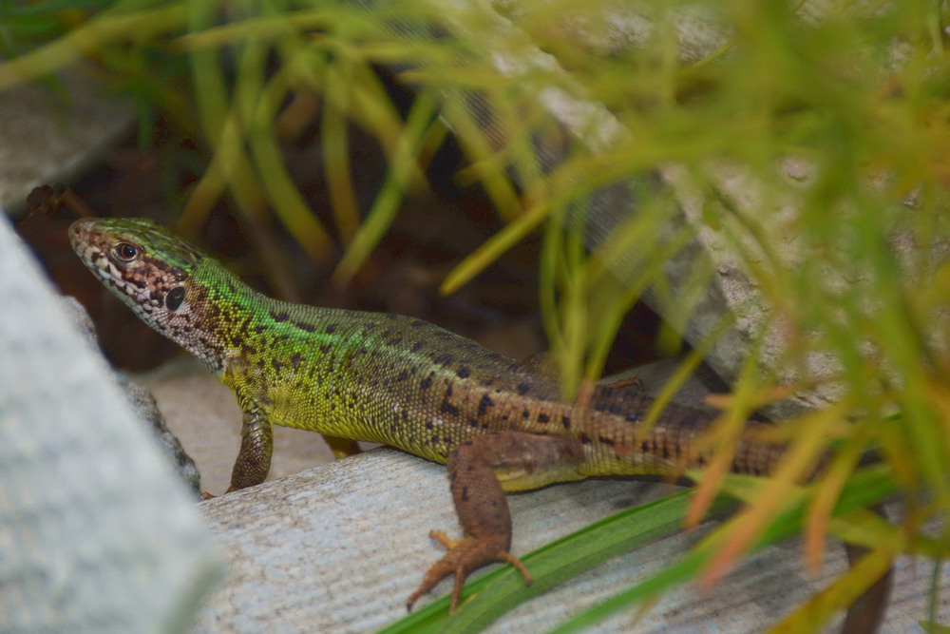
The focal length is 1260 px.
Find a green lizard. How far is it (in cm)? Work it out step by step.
Position in the image: (394, 389)
Opposite edges: (69, 235), (770, 469)
Size in the image = sqrt((770 - 69)**2 + (469 - 235)**2) = 739 px
Actual size ~ 11.8 cm
Depth = focal length * actual size / size in the image = 1260 * 11.8 / 739 = 20.1 cm
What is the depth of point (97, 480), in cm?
12.7
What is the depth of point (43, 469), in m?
0.132
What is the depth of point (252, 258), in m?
0.239
